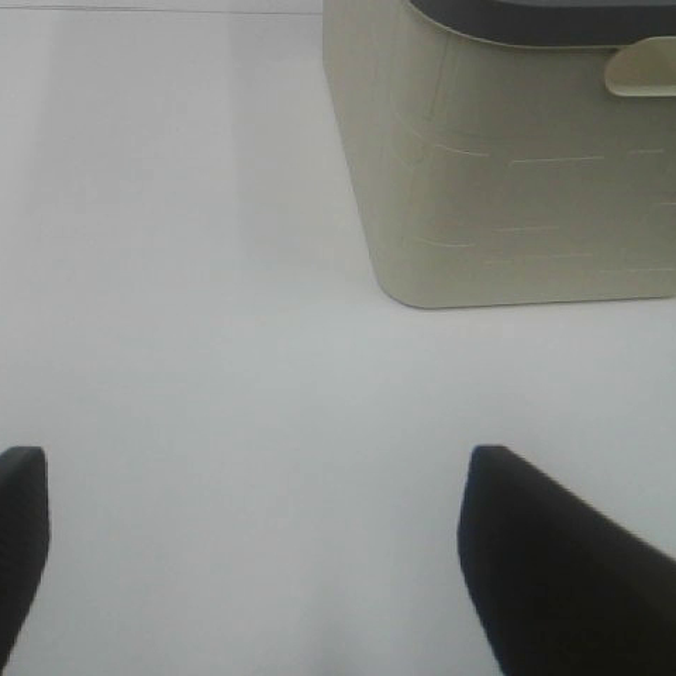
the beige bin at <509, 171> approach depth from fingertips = 262 millimetres
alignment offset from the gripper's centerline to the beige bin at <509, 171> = 136 millimetres right / 11 millimetres up
